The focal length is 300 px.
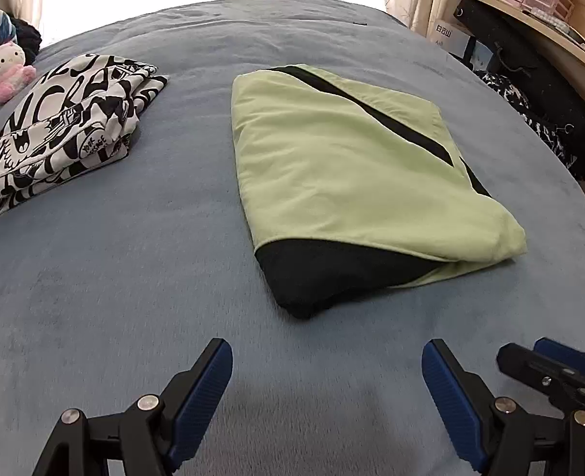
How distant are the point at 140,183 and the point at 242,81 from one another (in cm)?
18.8

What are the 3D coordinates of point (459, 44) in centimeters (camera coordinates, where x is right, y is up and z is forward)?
(71.6, 90.9, 98.0)

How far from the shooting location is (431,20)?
3.423ft

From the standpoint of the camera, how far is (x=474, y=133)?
0.433 meters

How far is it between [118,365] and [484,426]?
0.237 m

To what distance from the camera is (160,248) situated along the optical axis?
0.256 metres

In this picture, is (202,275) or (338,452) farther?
(202,275)

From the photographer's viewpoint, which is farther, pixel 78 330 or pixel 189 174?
pixel 189 174

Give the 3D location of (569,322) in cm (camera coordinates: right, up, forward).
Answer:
(32.7, -9.3, 22.5)

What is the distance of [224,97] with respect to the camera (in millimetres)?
419

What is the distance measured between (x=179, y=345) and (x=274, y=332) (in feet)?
0.246

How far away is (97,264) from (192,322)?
121 millimetres

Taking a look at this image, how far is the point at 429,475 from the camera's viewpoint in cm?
14.7

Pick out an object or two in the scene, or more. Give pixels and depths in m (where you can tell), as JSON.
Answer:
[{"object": "folded green garment", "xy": [350, 156], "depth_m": 0.279}, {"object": "black-and-white folded garment", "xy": [64, 131]}, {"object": "blue blanket", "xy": [83, 301], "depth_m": 0.218}]

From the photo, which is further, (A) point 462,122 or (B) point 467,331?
(A) point 462,122

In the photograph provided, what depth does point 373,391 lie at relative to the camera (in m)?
0.188

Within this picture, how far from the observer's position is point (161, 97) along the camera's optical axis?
42.0 centimetres

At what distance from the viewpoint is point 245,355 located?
0.202 m
